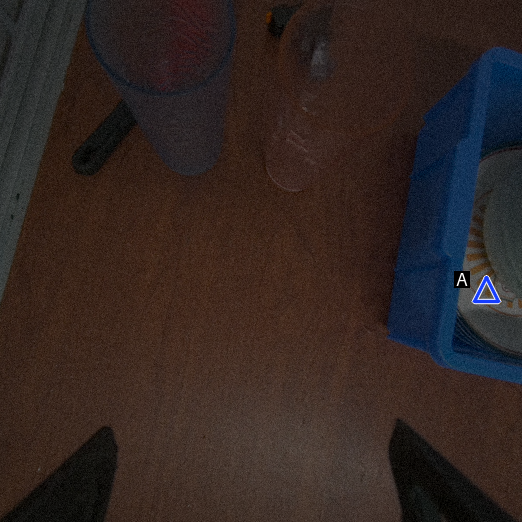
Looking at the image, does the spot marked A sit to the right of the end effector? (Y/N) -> Y.
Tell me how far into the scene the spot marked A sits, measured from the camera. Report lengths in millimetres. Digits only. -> 288
